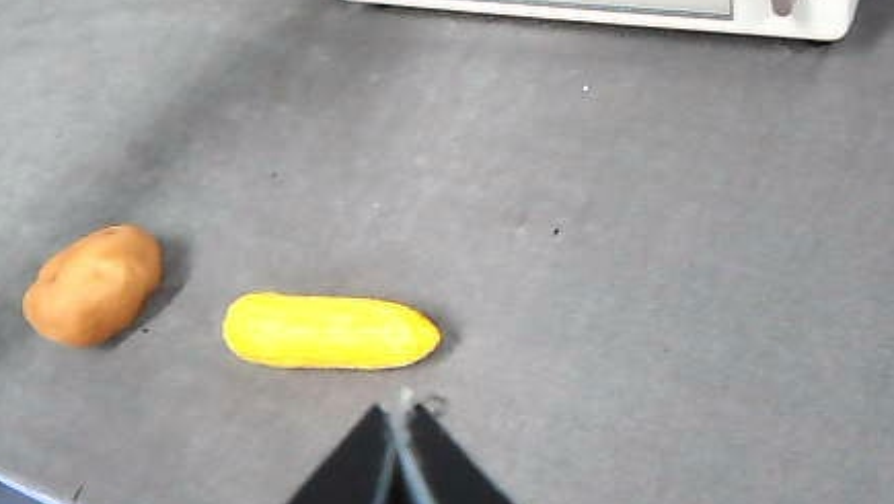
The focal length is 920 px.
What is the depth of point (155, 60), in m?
0.779
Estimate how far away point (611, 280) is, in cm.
53.4
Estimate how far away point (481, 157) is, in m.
0.615
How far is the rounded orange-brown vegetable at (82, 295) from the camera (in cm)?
57.2
